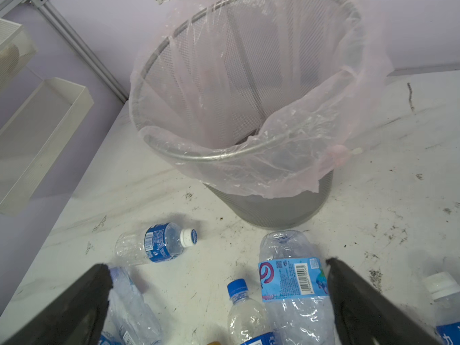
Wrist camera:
The left-right offset of the bin seen at (x=245, y=154) with respect to the end effector is 26 mm to the right.
Looking down the gripper's axis, the fingertips are behind the small blue-labelled bottle seen at (x=157, y=243) by 234 mm.
Horizontally, the small blue-labelled bottle seen at (x=157, y=243) is offset from the gripper to the left.
